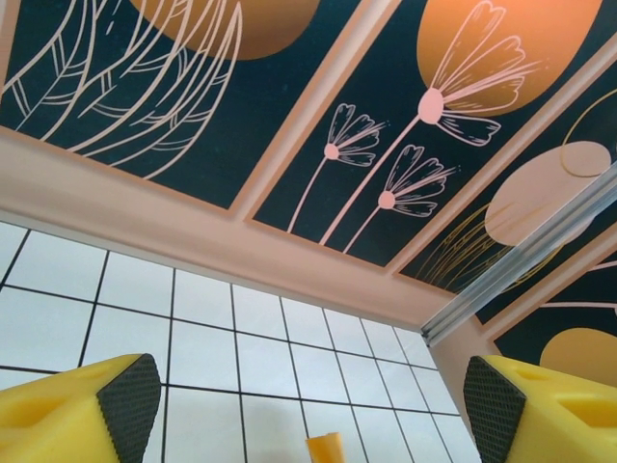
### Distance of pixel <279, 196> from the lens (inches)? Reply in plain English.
About 24.0 inches.

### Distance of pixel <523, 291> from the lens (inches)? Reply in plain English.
About 32.9 inches.

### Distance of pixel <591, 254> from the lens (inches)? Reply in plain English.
About 29.6 inches.

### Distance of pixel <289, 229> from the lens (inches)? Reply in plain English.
About 25.9 inches.

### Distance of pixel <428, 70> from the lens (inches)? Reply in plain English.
About 20.7 inches.

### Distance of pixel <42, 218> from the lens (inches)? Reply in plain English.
About 20.8 inches.

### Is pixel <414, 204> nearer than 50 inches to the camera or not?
Yes.

